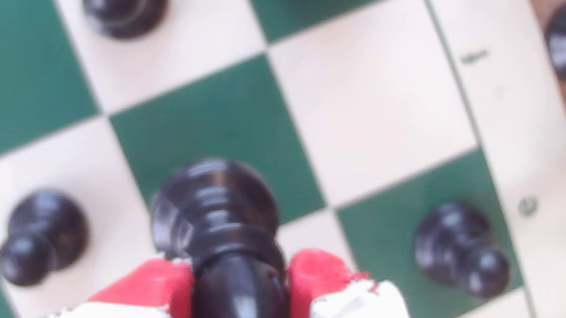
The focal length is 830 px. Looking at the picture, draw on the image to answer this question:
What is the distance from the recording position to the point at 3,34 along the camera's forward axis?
0.17 m

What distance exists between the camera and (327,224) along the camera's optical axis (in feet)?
0.60

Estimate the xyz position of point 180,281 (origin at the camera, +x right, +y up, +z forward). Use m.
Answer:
(-0.013, -0.016, 0.107)

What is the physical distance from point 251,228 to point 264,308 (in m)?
0.02

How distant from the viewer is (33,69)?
17.3cm

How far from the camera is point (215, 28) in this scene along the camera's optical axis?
17.5 centimetres

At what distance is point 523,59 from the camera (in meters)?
0.18

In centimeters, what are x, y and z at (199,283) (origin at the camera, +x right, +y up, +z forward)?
(-1.1, -1.7, 11.1)

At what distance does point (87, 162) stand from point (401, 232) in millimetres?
72

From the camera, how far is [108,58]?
17.4cm

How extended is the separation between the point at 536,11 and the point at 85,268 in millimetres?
119

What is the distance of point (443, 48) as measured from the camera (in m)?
0.18

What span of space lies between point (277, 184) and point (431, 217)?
0.116 feet

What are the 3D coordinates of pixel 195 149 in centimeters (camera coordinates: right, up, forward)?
(-1.9, 0.2, 17.8)

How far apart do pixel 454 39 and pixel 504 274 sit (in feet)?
0.18

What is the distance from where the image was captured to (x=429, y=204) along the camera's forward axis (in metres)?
0.18

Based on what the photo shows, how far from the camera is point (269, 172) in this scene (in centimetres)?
18.0

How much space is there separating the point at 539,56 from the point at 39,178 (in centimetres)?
11.7
